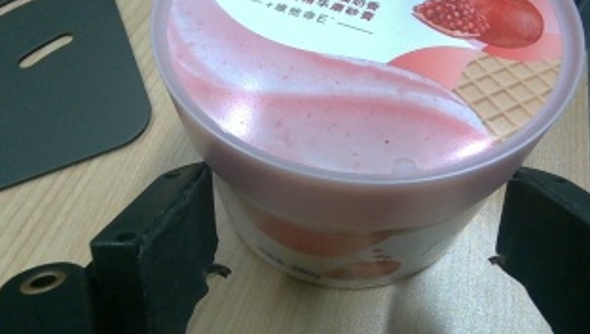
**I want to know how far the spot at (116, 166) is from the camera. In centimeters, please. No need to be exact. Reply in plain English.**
The z-distance from the camera to the spot at (116, 166) is 16 centimeters.

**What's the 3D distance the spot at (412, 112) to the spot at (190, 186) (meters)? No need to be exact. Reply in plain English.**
From the spot at (412, 112) to the spot at (190, 186) it is 0.05 meters.

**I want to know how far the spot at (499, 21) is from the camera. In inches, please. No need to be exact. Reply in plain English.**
Looking through the camera, the spot at (499, 21) is about 3 inches away.

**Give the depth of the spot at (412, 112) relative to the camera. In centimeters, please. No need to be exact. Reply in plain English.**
The depth of the spot at (412, 112) is 7 centimeters.

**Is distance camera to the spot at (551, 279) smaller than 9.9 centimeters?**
yes

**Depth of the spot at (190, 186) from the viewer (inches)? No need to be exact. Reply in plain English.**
The spot at (190, 186) appears at a camera distance of 3 inches.

